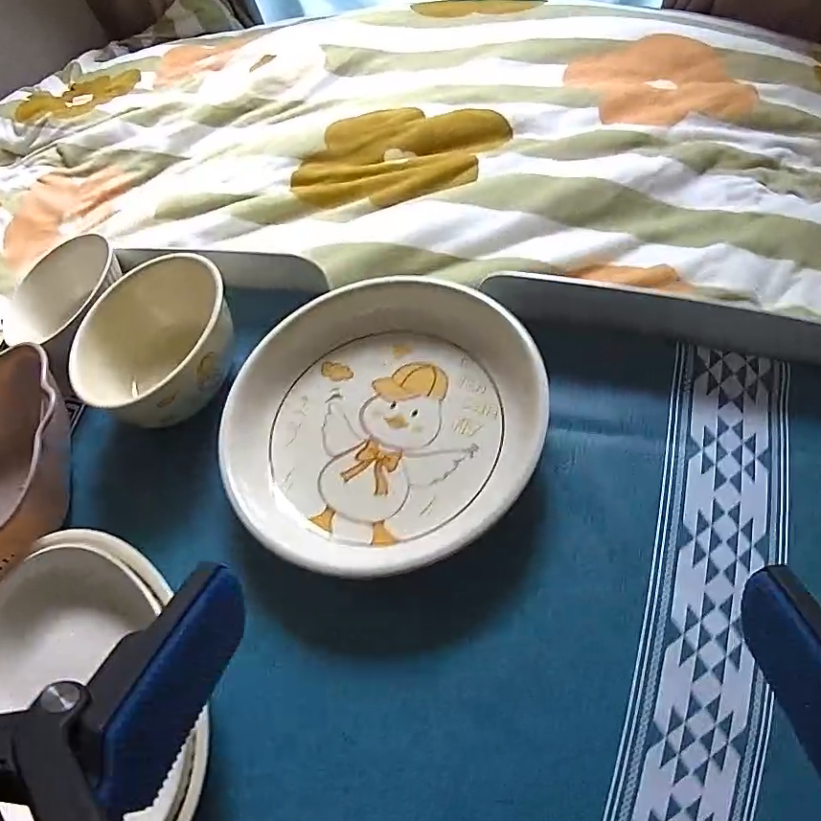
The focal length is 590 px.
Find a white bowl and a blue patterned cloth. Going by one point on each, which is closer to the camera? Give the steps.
White bowl: pixel (385, 421), depth: about 29.0 cm
Blue patterned cloth: pixel (518, 763), depth: about 20.4 cm
Compare the depths: 20.4 < 29.0
Closer to the camera: blue patterned cloth
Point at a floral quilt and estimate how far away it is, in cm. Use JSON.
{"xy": [460, 140], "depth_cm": 66.5}
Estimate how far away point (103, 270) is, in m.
0.315
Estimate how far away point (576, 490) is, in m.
0.264
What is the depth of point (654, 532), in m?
0.249
